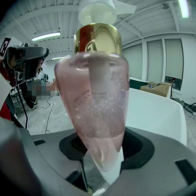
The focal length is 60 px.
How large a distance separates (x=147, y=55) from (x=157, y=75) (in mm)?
1159

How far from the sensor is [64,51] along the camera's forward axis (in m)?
3.576

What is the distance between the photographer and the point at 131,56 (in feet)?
9.097

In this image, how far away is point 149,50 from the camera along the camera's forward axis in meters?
1.678

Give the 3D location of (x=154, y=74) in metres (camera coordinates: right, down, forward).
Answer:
(2.670, -1.127, 1.864)

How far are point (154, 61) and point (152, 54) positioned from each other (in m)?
0.382

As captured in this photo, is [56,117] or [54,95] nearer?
[56,117]

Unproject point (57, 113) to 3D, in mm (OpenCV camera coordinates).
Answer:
(-1065, 406, 1347)

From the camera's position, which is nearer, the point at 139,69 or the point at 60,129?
the point at 60,129

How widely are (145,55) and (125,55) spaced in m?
1.561

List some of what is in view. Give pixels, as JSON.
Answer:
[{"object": "bottle", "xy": [96, 95]}]

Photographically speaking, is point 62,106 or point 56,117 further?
point 62,106

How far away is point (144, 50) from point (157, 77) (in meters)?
1.594

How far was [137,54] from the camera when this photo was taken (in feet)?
7.717

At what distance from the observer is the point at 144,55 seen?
1.971m

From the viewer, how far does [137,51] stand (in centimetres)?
226.3

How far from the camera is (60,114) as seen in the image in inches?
52.07

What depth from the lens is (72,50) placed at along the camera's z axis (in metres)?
3.613
